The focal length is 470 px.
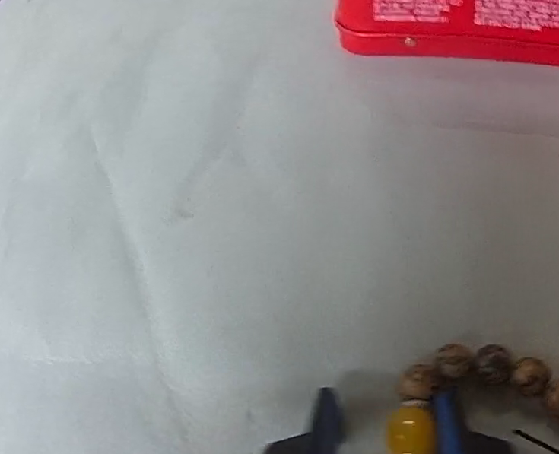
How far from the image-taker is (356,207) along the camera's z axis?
155 millimetres

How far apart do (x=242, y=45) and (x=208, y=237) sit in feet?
0.381

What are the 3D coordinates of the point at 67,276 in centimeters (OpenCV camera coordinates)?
(-8.1, 1.6, 16.3)

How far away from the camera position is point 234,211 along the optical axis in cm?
16.3

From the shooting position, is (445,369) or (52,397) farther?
(52,397)

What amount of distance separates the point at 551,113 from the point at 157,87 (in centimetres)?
18.1

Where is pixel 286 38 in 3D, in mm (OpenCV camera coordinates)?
(0, -95, 222)

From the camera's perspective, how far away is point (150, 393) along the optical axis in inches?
5.14

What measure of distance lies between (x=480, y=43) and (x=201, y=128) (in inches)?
5.05

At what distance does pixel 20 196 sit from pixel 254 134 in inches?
4.54

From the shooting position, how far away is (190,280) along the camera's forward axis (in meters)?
0.151

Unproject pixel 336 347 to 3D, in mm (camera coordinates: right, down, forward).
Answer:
(16, 34, 128)

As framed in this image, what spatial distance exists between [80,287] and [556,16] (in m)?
0.221

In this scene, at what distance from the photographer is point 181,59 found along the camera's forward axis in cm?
22.9

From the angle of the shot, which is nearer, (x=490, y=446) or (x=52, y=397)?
(x=490, y=446)

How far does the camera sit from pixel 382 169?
0.163m

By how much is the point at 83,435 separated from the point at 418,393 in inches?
4.04

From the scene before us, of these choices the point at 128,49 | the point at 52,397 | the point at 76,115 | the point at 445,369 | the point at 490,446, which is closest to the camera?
the point at 490,446

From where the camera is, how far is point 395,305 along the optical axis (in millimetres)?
132

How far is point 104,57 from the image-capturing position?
0.824 feet

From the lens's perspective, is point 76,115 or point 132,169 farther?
point 76,115

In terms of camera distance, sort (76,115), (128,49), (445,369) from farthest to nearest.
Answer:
1. (128,49)
2. (76,115)
3. (445,369)

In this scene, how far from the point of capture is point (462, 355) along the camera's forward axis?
4.50 inches
